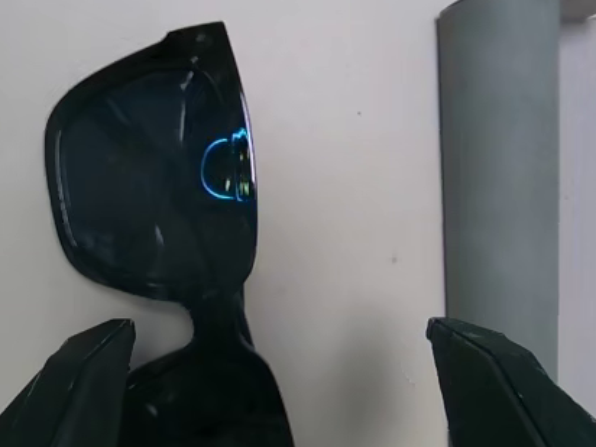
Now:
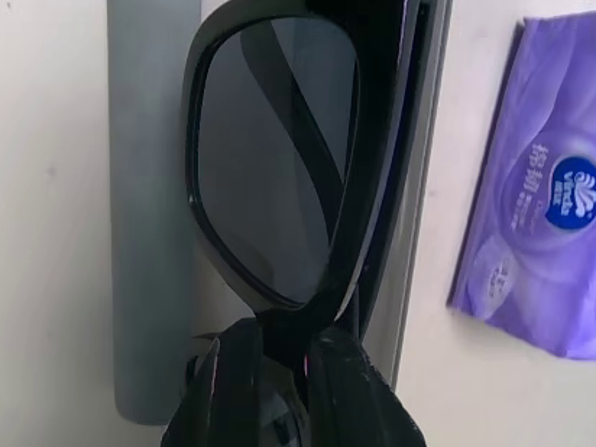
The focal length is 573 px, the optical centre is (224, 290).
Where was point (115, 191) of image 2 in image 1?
[460, 281]
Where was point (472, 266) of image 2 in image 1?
out of view
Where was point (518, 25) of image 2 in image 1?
out of view
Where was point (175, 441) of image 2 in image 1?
on the gripper
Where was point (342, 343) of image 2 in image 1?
on the gripper
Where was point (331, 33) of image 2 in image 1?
on the gripper
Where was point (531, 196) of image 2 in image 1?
out of view
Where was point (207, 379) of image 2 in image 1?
on the gripper
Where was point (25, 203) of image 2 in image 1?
[383, 301]
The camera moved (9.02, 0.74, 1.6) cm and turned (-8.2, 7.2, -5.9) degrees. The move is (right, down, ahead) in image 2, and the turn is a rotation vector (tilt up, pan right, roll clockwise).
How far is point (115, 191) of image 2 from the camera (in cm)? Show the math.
Match in image 1: (460, 281)
Lens distortion: small
Without the rotation = (460, 281) rotated by (8.2, -7.2, 5.9) degrees = (385, 220)
Parallax in x = 385 − 115 = 270 px
Pixels from centre = 385 − 224 = 161 px
Depth = (focal length × move right − pixels from centre × move ahead) ÷ parallax = (573 × 9.02 − 161 × 1.6) ÷ 270 = (5168.46 − 257.6) ÷ 270 = 4910.86 ÷ 270 = 18.2 cm
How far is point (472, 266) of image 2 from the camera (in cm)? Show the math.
Match in image 1: out of view, so can't triangulate
Depth ≈ 23.6 cm
